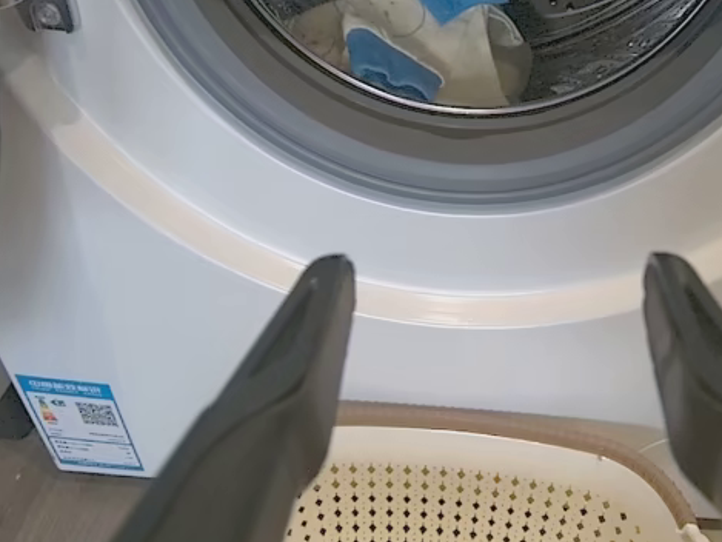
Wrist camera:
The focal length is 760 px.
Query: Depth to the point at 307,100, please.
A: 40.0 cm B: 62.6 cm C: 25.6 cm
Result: A
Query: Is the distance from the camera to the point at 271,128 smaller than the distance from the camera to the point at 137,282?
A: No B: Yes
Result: B
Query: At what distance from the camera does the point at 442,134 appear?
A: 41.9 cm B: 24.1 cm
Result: A
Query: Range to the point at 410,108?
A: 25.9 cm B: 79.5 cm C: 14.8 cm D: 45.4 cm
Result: D
